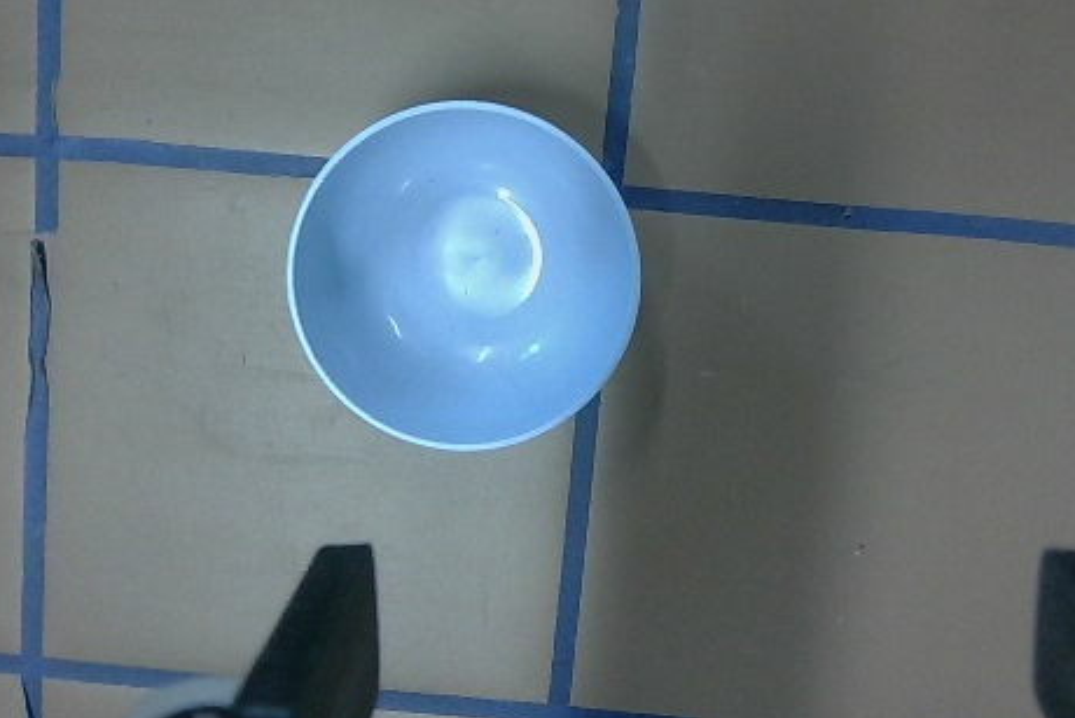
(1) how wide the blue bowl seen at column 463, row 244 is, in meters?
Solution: Approximately 0.135 m.
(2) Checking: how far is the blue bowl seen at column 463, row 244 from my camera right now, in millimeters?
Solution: Its depth is about 464 mm.
